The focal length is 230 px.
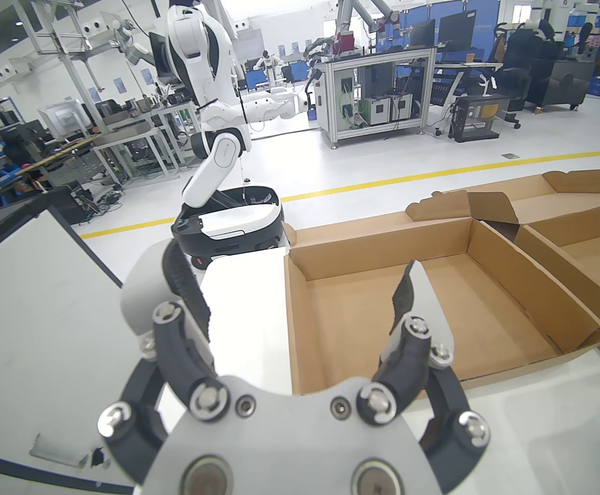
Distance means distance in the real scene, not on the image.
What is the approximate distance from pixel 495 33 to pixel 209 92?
4.488 meters

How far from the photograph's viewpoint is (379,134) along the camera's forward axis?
3014mm

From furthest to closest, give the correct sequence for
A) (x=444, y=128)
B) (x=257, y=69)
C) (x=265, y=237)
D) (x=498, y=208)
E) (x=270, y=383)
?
(x=257, y=69) → (x=444, y=128) → (x=265, y=237) → (x=498, y=208) → (x=270, y=383)

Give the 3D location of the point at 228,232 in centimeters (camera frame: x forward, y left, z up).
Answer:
(131.1, 37.8, 10.6)

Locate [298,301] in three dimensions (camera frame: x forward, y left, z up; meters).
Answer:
(0.310, -0.008, -0.069)

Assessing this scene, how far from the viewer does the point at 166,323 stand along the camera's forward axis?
0.252 ft

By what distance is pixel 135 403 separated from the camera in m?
0.069

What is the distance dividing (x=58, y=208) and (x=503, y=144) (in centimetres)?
512.8

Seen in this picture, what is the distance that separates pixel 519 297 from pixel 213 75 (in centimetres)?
121.5

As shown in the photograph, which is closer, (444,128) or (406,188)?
(406,188)

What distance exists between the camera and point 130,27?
240.3cm

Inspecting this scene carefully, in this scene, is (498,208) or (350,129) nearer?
(498,208)

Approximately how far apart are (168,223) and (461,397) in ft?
8.142

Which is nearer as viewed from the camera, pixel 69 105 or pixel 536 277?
pixel 536 277

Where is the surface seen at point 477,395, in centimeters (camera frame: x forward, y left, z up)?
(22.8, -20.2, -15.8)

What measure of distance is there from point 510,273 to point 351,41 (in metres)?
3.281

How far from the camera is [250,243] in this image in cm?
138.5

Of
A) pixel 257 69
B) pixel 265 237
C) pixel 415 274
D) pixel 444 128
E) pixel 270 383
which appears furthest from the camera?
pixel 257 69

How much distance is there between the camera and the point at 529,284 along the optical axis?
270mm

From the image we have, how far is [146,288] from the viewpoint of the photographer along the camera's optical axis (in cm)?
8.3

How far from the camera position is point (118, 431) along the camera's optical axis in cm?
6.0

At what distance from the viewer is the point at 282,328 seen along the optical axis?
35.3 centimetres

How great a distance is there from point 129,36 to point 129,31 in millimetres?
124
